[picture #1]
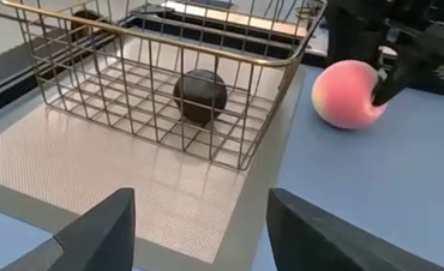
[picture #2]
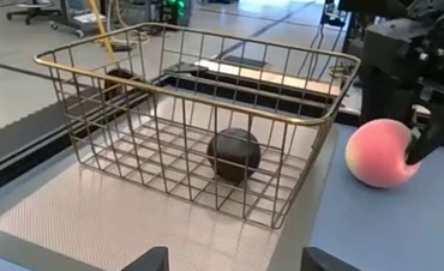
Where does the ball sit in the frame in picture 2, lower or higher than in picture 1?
lower
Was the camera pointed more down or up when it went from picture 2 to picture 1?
down
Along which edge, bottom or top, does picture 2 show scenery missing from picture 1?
top
